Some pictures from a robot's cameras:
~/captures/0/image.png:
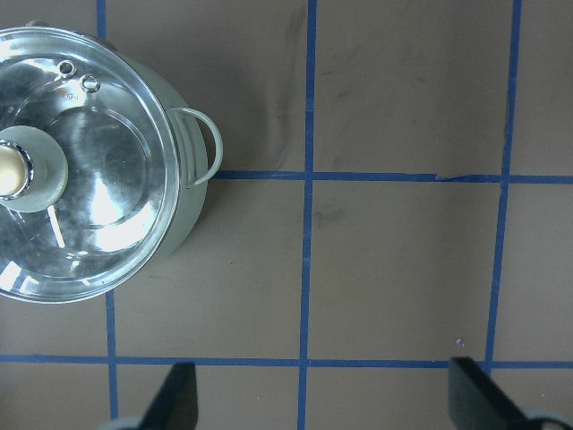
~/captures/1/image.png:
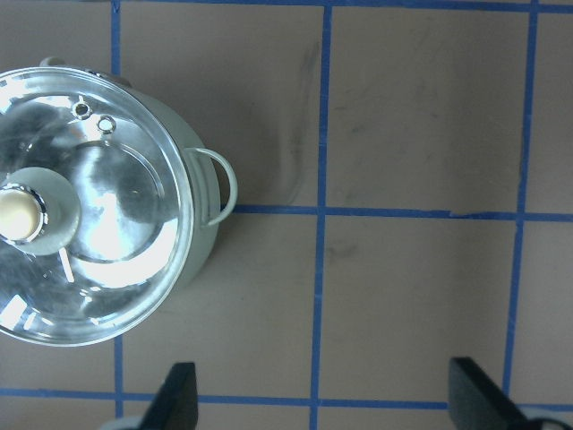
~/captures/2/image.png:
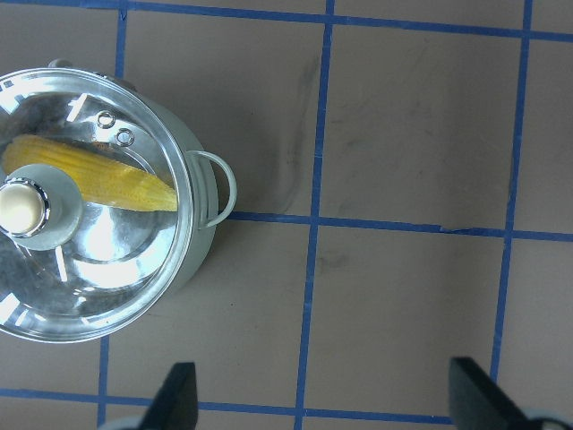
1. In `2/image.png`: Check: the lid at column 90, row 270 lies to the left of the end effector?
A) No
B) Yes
B)
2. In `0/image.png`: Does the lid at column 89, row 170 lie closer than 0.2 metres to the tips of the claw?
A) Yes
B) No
B)
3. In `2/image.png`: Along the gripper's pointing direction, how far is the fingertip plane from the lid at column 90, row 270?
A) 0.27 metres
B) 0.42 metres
A)
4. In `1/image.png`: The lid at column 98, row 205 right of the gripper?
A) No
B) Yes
A)
